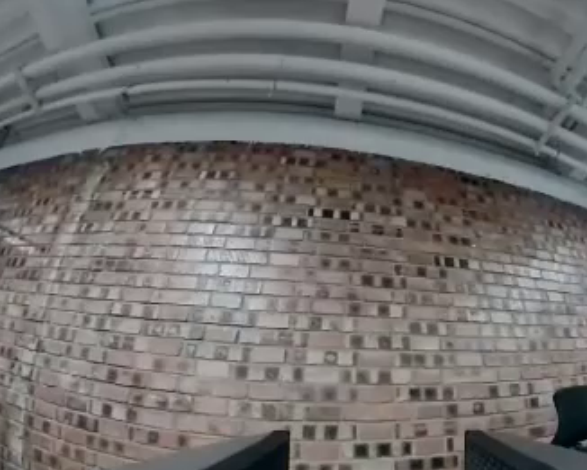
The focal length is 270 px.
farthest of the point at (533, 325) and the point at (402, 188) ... the point at (402, 188)
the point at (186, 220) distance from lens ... 116.5 cm
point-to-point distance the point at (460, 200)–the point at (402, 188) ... 29.8 cm
